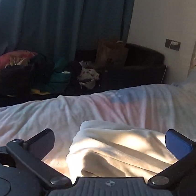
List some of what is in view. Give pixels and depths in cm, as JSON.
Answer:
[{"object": "cream folded garment", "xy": [120, 150], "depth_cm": 41.7}, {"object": "bed", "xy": [5, 124], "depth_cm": 55.2}]

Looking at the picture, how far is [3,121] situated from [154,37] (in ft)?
5.232

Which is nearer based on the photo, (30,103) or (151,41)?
(30,103)

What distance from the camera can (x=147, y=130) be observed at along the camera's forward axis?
490 mm

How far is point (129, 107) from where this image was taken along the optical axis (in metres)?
0.749

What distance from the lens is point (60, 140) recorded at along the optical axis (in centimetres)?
53.4

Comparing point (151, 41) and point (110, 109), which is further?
point (151, 41)

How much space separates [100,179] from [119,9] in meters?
1.933

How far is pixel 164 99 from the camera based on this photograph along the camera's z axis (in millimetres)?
878

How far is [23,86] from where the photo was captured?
1.090m

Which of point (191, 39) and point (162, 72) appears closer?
point (191, 39)

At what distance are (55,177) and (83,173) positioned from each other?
0.303 meters

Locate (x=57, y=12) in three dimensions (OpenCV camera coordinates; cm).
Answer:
(-38.5, -77.7, 142.2)

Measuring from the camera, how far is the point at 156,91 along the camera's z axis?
3.091 ft

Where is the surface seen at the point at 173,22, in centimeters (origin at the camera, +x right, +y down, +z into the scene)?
(72.1, -72.2, 142.8)

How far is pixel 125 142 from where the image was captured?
1.444 ft

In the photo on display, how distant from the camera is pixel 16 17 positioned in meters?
1.225

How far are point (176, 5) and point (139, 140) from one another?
149.8 cm
